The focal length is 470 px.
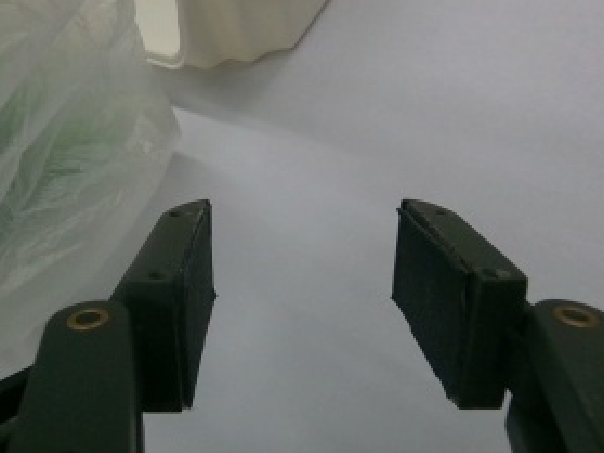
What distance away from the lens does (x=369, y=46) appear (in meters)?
0.225

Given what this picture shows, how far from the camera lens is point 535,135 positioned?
18.5cm

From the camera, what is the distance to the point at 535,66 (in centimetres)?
20.1

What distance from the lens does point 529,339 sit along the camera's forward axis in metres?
0.072

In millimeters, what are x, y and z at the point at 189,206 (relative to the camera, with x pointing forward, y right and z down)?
(109, -26, -5)

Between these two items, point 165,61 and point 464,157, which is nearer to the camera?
point 464,157

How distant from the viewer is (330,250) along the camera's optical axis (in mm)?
176

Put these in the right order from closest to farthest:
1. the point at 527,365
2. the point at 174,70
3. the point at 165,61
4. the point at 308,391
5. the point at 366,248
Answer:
the point at 527,365
the point at 308,391
the point at 366,248
the point at 165,61
the point at 174,70

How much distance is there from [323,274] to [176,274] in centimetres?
10.1

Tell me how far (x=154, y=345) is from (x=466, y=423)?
0.105 metres

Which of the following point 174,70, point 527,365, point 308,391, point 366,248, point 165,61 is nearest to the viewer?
point 527,365

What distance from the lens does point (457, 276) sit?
0.257 feet

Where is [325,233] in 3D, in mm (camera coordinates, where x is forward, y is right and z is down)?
(180, 9, 2)

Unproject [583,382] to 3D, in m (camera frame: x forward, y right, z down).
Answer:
(0.059, 0.034, 0.019)

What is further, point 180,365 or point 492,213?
point 492,213

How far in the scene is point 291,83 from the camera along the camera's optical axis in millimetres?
222

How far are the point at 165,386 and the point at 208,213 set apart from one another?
45 millimetres

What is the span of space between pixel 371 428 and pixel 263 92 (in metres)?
0.153

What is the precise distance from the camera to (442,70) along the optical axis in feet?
0.686

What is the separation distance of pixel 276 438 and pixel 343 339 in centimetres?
3.8

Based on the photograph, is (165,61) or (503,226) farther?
(165,61)

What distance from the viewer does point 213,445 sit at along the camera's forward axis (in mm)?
149

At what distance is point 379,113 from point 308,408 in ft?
0.404
